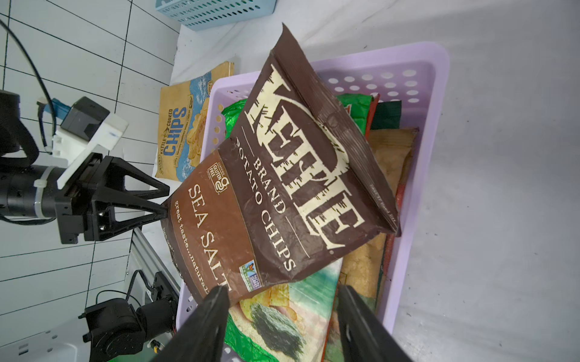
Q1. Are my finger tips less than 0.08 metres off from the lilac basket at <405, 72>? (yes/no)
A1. No.

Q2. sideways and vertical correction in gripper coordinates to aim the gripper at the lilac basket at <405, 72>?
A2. Right: 0.091 metres, up: 0.088 metres.

